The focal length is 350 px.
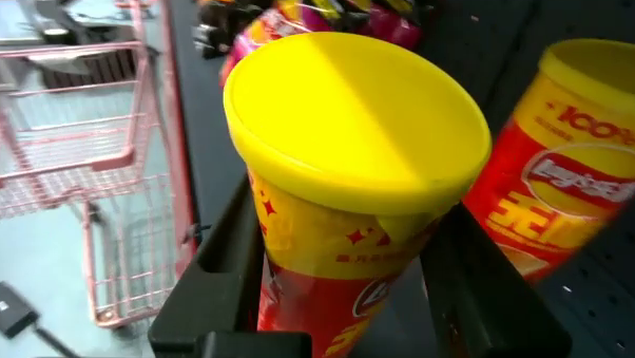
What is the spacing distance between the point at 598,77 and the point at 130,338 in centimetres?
136.0

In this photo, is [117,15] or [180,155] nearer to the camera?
[180,155]

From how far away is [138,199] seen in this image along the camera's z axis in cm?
147.0

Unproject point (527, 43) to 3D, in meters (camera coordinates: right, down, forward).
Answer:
(0.178, -0.115, 0.296)

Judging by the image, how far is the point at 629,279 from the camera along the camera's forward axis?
0.257 metres

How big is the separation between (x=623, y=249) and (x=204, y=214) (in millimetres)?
350

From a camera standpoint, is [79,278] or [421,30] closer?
[421,30]

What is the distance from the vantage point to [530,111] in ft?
0.575

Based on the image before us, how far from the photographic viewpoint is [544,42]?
0.925 ft

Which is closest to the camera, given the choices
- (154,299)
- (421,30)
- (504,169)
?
(504,169)

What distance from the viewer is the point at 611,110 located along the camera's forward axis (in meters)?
0.146

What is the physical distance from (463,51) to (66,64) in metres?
2.405

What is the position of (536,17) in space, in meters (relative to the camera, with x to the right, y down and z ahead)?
(0.179, -0.132, 0.285)

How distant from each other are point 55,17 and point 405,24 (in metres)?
2.665

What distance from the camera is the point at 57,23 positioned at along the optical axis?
2.216 metres

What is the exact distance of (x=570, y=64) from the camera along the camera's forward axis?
158 mm

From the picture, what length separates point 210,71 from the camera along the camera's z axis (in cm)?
55.7

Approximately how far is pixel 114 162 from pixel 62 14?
2174mm

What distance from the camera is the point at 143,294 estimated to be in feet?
3.979

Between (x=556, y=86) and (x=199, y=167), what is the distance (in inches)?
13.27

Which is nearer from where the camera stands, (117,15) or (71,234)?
(71,234)

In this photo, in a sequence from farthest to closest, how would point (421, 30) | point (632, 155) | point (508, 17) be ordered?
point (421, 30)
point (508, 17)
point (632, 155)

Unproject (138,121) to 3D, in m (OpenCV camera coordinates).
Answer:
(-0.432, -0.138, 0.823)
